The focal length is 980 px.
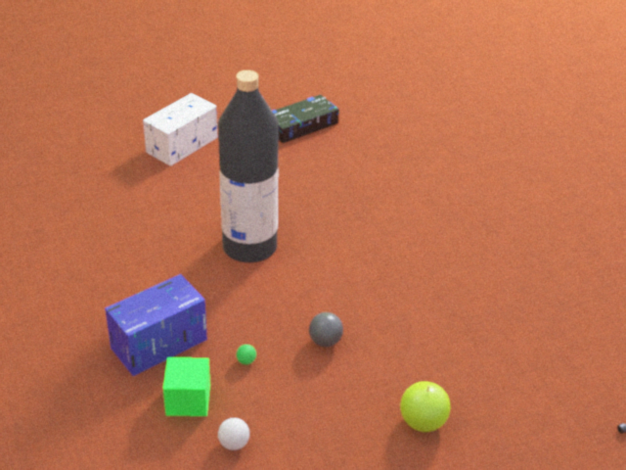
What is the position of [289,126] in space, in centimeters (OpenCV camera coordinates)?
(-4.3, -19.6, 177.4)

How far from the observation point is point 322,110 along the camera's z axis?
1819 mm

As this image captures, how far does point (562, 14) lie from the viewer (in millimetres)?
2213

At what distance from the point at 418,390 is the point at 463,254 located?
1.178 ft

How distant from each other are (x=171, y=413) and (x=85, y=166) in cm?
59.0

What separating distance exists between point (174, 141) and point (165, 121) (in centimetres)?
3.8

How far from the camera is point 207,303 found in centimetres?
146.6

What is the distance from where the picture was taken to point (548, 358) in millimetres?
1400

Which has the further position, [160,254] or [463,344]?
[160,254]

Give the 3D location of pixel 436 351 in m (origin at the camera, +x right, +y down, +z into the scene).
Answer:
(0.177, 0.166, 1.405)

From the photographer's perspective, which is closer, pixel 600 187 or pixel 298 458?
pixel 298 458

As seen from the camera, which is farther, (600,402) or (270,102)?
(270,102)

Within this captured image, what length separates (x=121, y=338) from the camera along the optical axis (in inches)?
52.22

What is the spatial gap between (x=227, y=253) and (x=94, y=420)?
0.367 m

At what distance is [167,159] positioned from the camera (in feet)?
5.649

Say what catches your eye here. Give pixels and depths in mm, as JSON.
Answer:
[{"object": "bottle", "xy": [248, 173], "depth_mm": 1426}, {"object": "ball", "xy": [326, 329], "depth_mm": 1372}, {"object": "box", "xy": [305, 117], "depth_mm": 1797}]

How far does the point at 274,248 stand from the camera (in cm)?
155.1

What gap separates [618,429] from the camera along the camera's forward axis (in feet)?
4.268
